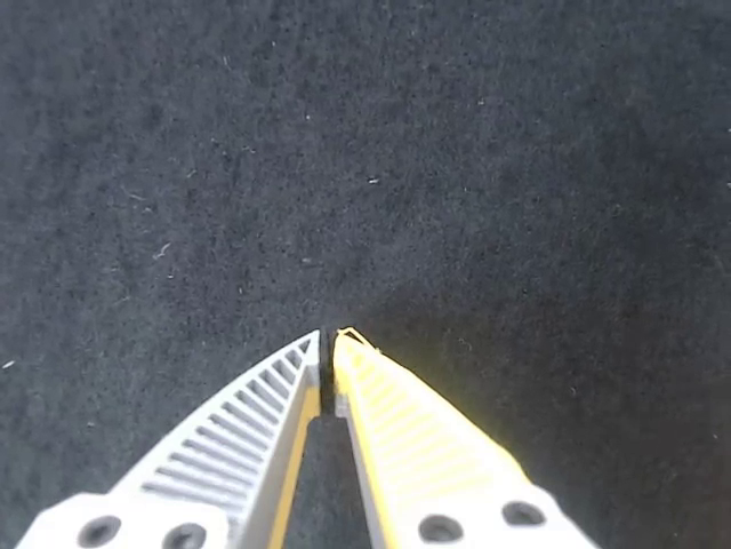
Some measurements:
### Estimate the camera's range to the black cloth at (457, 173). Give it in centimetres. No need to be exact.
15 centimetres

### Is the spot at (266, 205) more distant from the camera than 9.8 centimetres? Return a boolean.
True

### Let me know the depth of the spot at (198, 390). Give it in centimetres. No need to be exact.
15 centimetres

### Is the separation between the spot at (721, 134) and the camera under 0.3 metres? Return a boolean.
True

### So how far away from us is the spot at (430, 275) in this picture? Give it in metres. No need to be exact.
0.15 metres

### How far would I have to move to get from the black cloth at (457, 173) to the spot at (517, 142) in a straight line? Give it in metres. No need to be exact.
0.02 metres

